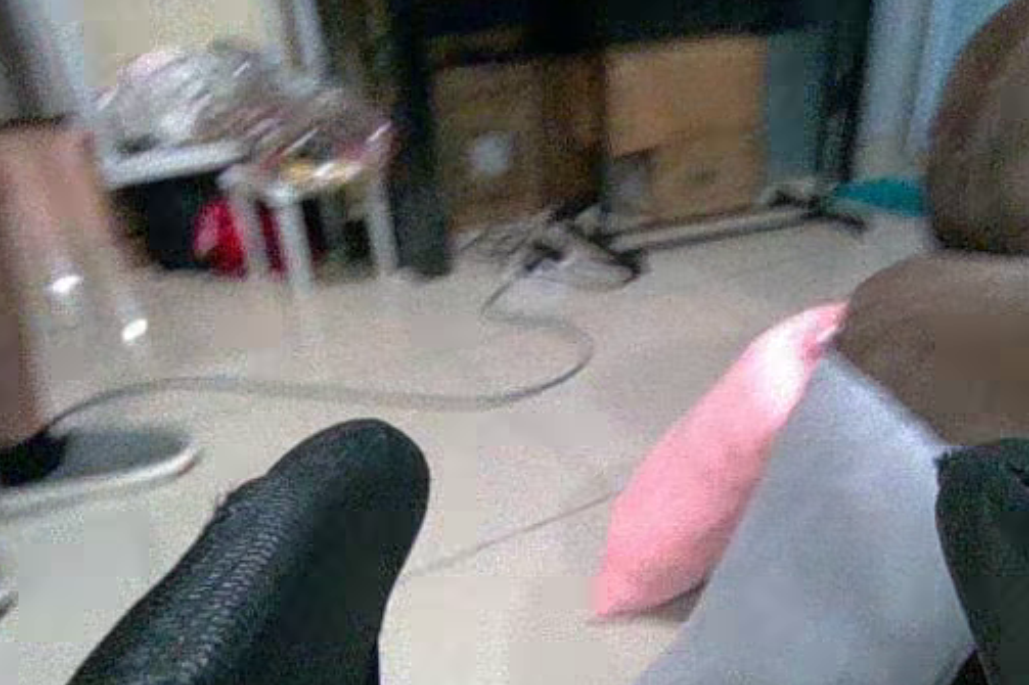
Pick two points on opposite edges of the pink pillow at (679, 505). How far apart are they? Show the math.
Actual size ~ 36.5 cm
Edge pixels: (625, 613), (771, 327)
Apparent size = sqrt((771 - 625)**2 + (613 - 327)**2) = 321 px
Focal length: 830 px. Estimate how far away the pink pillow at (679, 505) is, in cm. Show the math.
Distance from the camera = focal length * actual size / apparent size = 830 * 36.5 / 321 = 94.4 cm
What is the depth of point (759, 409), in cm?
82.1
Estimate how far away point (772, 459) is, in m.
0.677
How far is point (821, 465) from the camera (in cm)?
61.7
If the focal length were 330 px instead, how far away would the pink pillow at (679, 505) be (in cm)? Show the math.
Distance from the camera = focal length * actual size / apparent size = 330 * 36.5 / 321 = 37.5 cm
